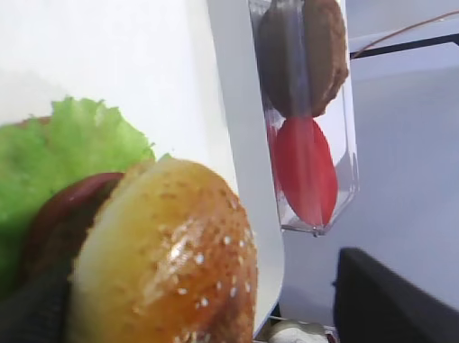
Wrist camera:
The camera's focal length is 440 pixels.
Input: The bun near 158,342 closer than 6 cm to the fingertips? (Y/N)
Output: Y.
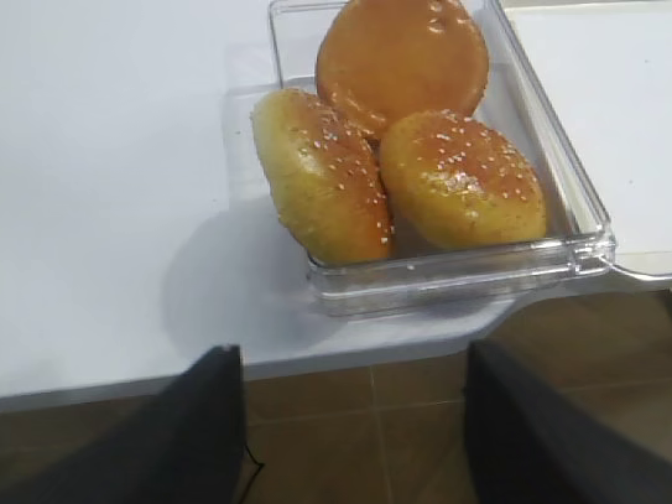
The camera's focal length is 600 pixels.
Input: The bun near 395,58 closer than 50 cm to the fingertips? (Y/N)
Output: Y.
